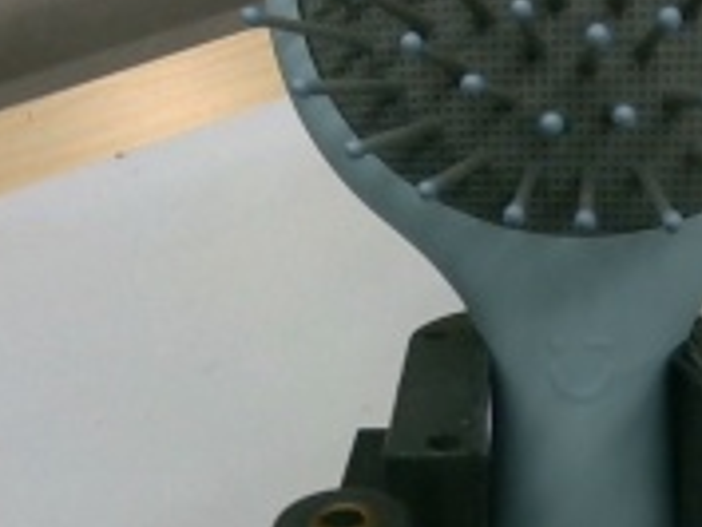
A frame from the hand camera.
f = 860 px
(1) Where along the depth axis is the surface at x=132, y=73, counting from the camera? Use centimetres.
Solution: Depth: 43.9 centimetres.
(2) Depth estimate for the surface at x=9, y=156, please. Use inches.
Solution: The surface at x=9, y=156 sits about 16.0 inches away.
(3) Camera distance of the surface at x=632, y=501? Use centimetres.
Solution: 8.6 centimetres from the camera.
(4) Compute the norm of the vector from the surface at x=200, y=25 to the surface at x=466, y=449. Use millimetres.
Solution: Approximately 1858 millimetres.
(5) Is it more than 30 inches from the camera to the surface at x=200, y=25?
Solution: yes
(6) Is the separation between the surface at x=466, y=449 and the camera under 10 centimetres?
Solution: yes
